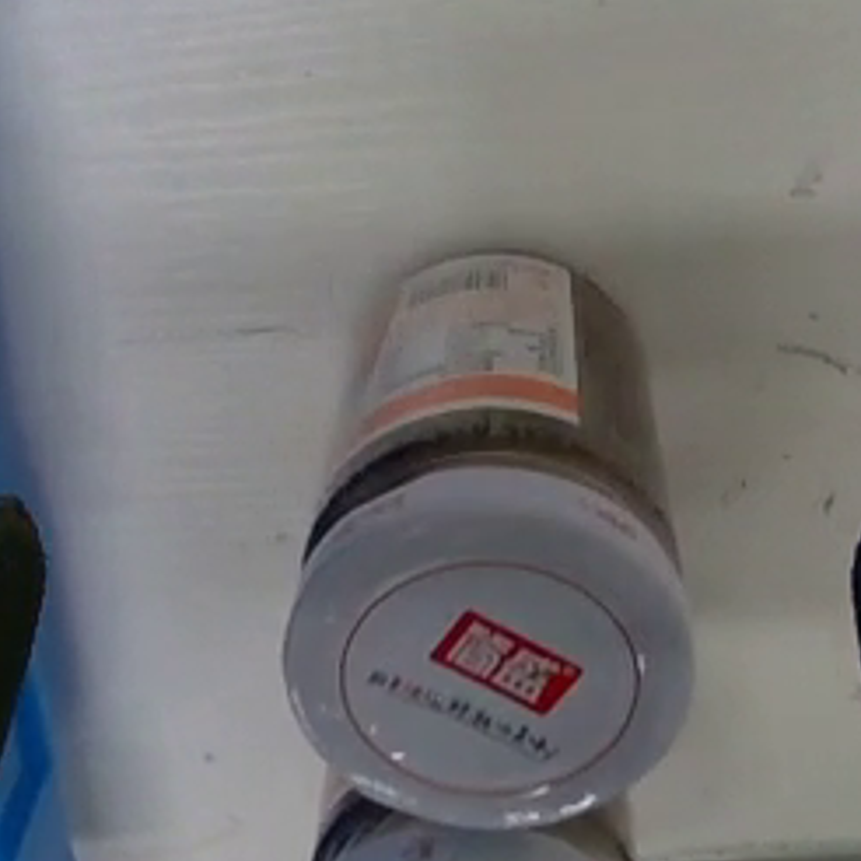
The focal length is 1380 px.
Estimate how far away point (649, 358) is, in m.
0.285
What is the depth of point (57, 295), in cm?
27.9
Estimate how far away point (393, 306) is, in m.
0.280
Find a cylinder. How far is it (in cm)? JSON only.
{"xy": [488, 659], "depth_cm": 20.1}
